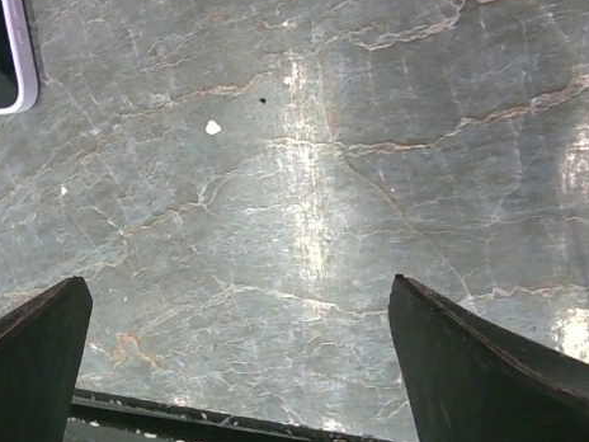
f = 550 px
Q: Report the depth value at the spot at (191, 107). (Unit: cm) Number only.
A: 24.3
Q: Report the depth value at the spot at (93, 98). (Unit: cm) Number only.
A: 26.0
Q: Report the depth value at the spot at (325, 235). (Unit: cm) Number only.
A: 23.9
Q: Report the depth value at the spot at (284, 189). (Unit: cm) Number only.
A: 23.9
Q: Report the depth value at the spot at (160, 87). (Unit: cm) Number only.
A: 24.5
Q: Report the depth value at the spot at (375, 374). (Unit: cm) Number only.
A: 25.1
